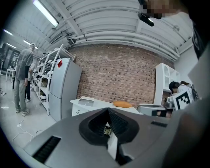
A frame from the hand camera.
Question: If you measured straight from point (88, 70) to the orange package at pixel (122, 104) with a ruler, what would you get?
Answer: 1.24 meters or so.

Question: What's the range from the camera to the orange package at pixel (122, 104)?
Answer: Roughly 0.91 meters.

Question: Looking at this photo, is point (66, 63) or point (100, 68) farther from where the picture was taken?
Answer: Point (100, 68) sits farther back.

